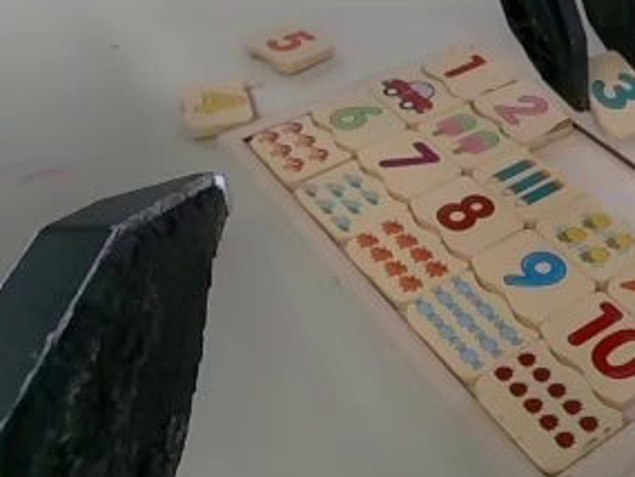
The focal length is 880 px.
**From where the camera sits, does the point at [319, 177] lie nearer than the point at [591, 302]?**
no

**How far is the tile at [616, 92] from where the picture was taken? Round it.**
0.34 metres

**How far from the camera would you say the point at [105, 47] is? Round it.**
0.42 metres

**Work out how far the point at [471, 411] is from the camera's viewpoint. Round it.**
0.25 metres

